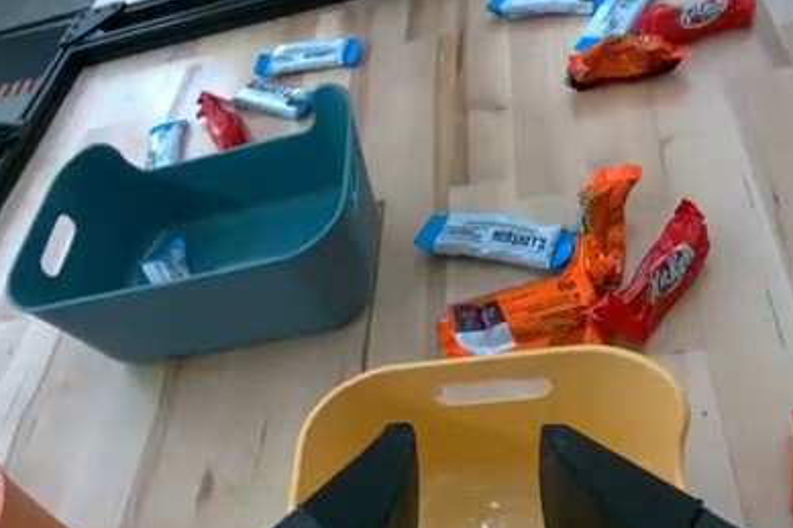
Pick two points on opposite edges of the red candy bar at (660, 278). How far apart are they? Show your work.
Actual size ≈ 2.4 cm
Edge pixels: (643, 263), (680, 295)
Size in the image = √((680 − 643)² + (295 − 263)²) = 49 px
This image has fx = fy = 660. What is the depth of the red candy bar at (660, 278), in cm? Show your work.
Depth = focal length × actual size / size in the image = 660 × 2.4 / 49 = 32.3 cm
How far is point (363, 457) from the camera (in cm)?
9.2
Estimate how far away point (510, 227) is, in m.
0.377
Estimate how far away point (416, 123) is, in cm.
48.0
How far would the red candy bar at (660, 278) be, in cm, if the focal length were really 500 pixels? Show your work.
Depth = focal length × actual size / size in the image = 500 × 2.4 / 49 = 24.5 cm
